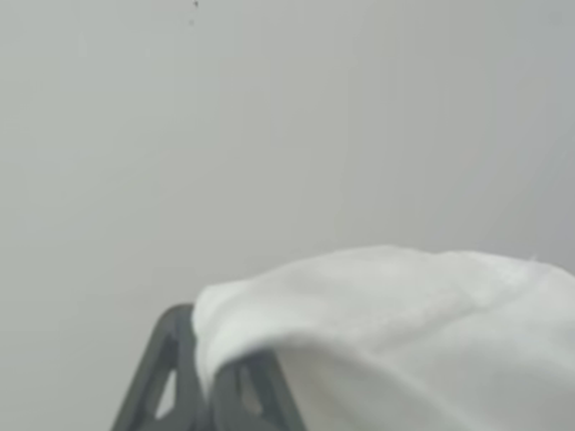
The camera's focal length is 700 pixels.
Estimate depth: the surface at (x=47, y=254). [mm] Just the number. 472
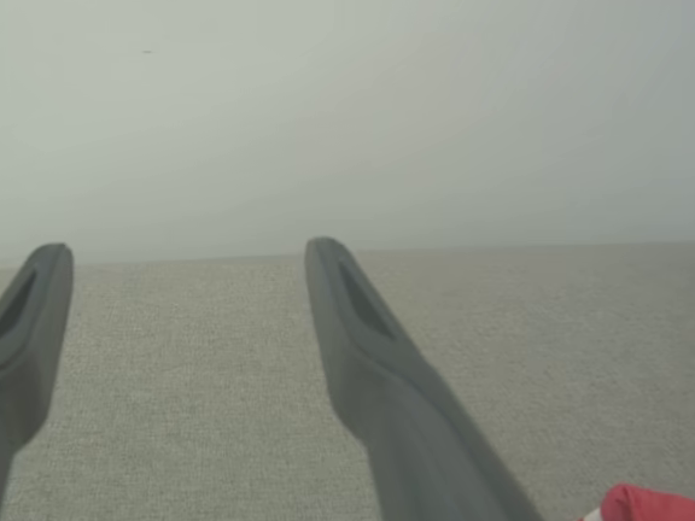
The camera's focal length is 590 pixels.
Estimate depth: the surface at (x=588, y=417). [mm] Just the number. 351
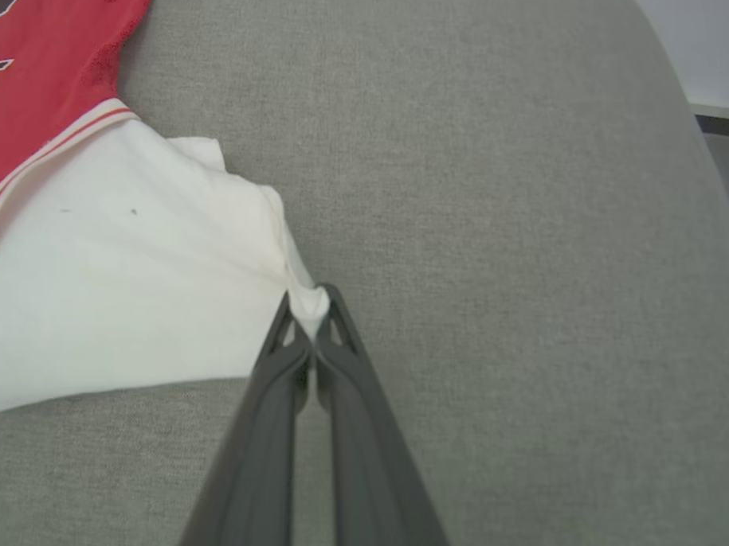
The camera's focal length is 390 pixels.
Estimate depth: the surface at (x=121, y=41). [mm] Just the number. 210
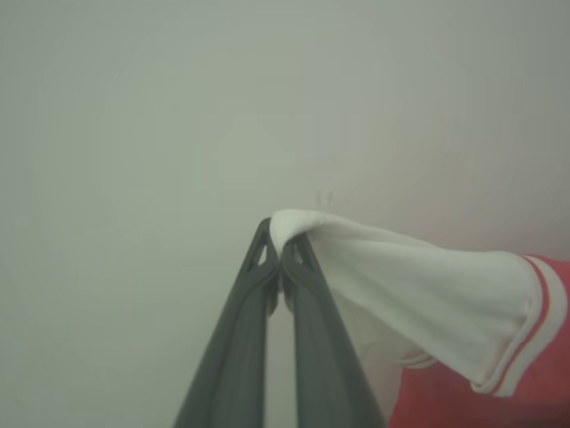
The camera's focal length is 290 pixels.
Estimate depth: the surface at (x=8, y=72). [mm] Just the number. 248
